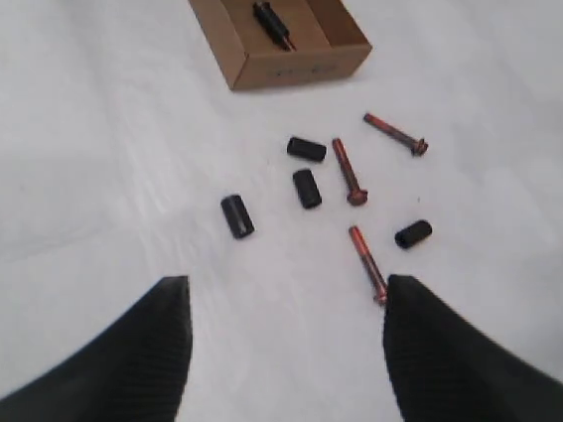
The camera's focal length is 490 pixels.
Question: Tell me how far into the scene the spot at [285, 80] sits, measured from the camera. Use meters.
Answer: roughly 0.472 m

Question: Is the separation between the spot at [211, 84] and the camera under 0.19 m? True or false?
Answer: false

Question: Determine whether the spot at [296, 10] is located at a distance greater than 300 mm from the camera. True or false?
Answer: true

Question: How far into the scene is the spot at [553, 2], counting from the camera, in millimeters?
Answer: roughly 758 mm

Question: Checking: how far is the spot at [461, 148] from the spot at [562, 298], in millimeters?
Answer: roughly 179 mm

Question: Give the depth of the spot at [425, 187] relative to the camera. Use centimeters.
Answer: roughly 49.1 cm

